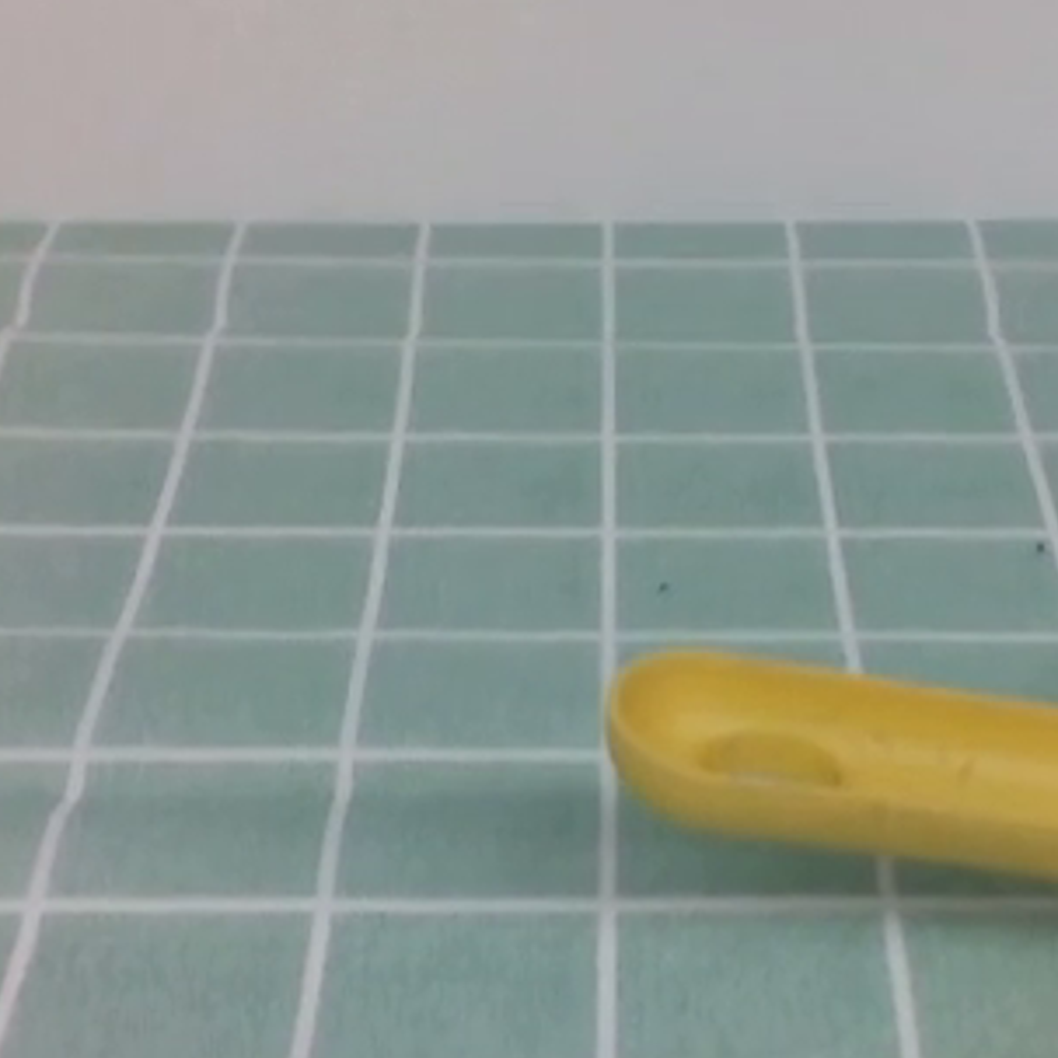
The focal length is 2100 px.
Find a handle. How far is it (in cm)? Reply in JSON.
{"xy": [780, 752], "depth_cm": 32.1}
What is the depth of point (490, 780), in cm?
41.5
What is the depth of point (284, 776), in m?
0.415
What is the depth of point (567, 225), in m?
0.615
